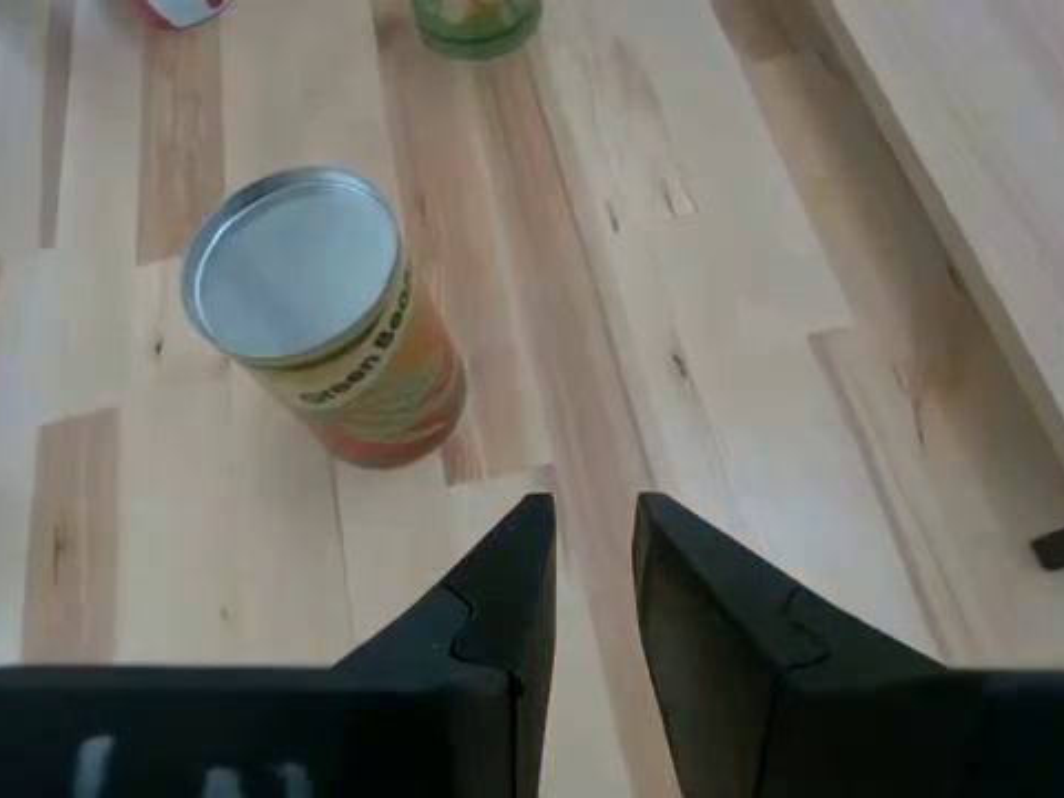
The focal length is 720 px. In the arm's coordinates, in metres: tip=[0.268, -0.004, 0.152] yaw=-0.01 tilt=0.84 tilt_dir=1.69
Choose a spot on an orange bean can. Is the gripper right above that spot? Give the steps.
Orange bean can: pixel (322, 311)
Spot straight below the gripper: (627, 665)
Error right in the image: about -0.079 m
Error up in the image: about 0.083 m
Image right, in the arm's axes = (cos(yaw), sin(yaw)) = (cos(-0.01), sin(-0.01)) = (1.000, -0.010)
Image up, in the arm's axes = (-sin(yaw), cos(yaw)) = (0.010, 1.000)
Move = error right * image right + error up * image up = -0.079 * (1.000, -0.010) + 0.083 * (0.010, 1.000) = (-0.078, 0.084) m
Goal = tip + move = (0.268, -0.004) + (-0.078, 0.084) = (0.190, 0.080) m
Length of the move = sqrt((-0.078)^2 + 0.084^2) = 0.115 m
Lined up (within 0.02 m)? 0.115 >= 0.02, so no
